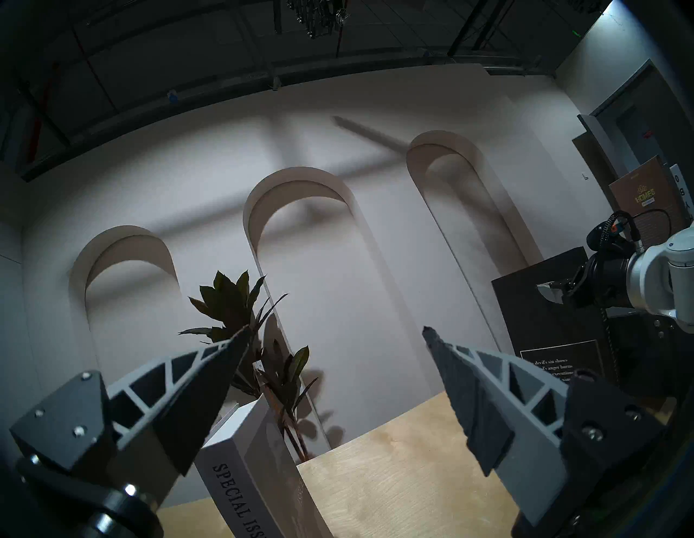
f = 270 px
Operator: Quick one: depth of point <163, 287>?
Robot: Somewhere near 1701 millimeters.
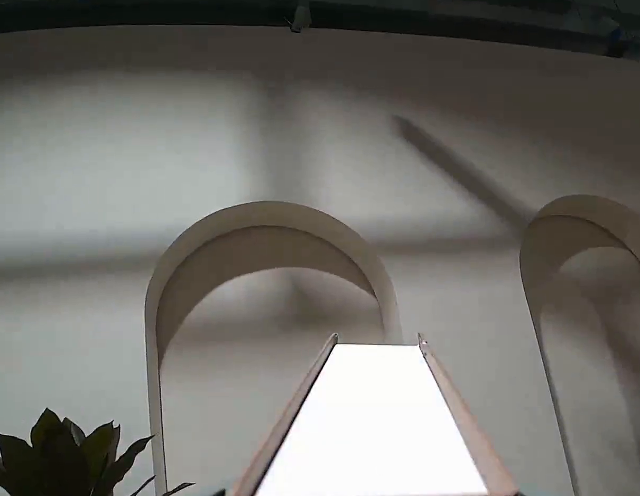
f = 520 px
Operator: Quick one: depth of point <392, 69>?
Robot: Somewhere near 2134 millimeters.
